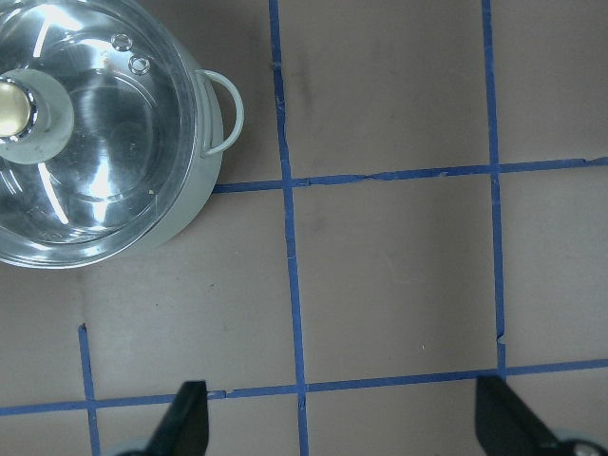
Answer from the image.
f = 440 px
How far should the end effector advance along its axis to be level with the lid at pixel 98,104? 0.260 m
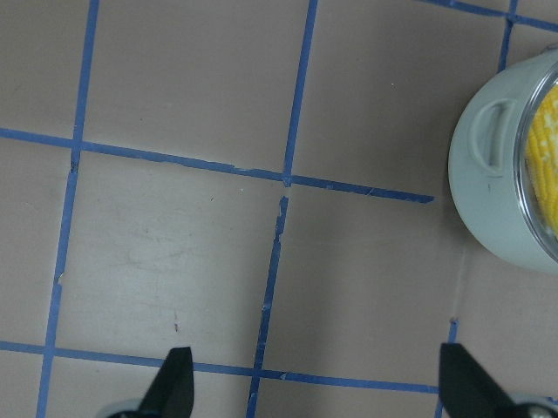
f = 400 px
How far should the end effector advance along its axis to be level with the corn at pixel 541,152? 0.272 m
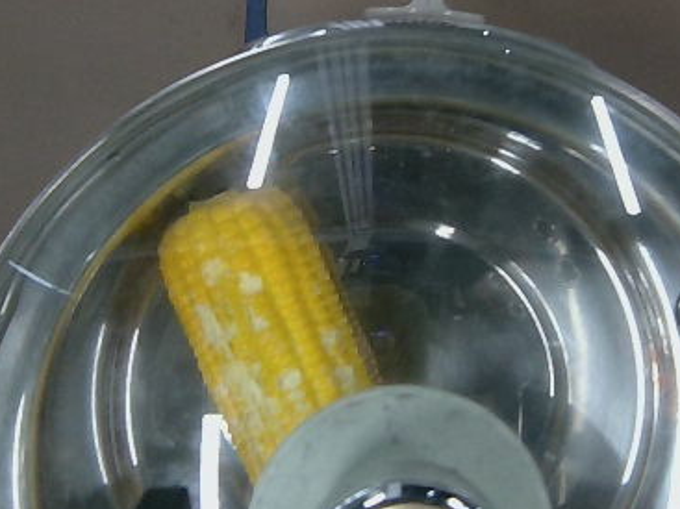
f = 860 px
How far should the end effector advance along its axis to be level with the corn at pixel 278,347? 0.100 m
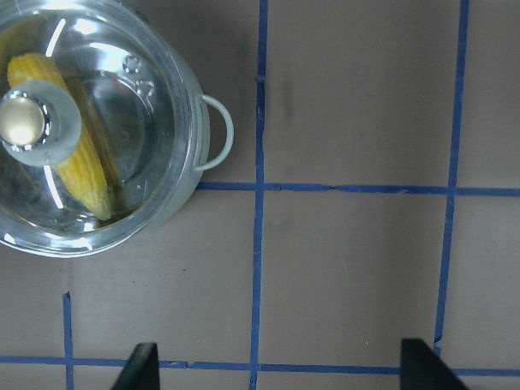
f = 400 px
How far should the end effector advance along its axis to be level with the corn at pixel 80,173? 0.251 m
